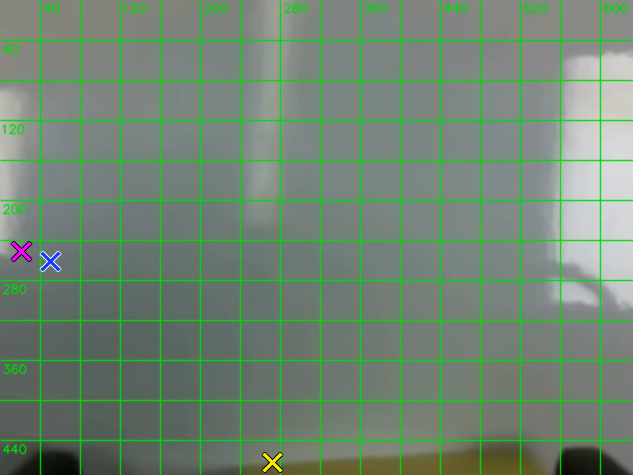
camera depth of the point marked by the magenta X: 9.5 centimeters
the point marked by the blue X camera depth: 9.5 centimeters
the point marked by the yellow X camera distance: 9.9 centimeters
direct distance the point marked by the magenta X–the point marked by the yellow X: 4.2 centimeters
